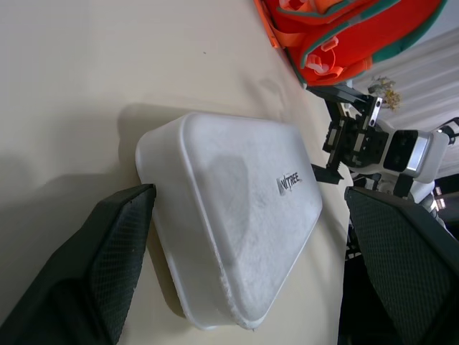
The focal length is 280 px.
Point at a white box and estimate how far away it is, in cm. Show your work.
Location: (238, 204)
Edge pixels: (206, 114), (269, 307)
Span in pixels = sqrt((269 - 206)**2 + (307 - 114)**2) = 203 px
Real span ~ 7.5 cm
Depth = focal length * real span / span in pixels = 280 * 7.5 / 203 = 10.3 cm
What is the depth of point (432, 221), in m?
0.07
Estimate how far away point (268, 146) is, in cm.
15.8
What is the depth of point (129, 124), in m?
0.12
